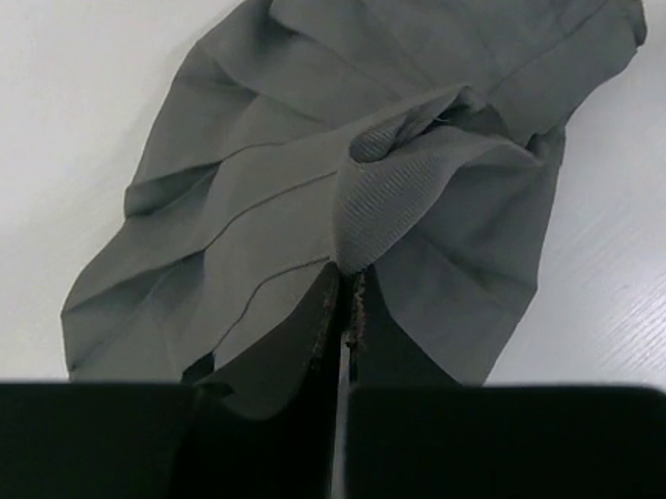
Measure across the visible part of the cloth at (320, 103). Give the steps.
Actual size ≈ 23.3 cm
Opposite edges: (197, 43), (549, 215)
Size in the image = sqrt((549 - 197)^2 + (215 - 43)^2) = 392 px
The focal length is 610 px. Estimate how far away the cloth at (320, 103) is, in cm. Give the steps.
Distance from the camera = focal length * actual size / size in the image = 610 * 23.3 / 392 = 36.3 cm
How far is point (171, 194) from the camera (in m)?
0.34
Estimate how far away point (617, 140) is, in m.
0.38
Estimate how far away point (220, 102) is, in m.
0.35
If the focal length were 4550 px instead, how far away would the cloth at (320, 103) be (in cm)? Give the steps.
Distance from the camera = focal length * actual size / size in the image = 4550 * 23.3 / 392 = 270.4 cm
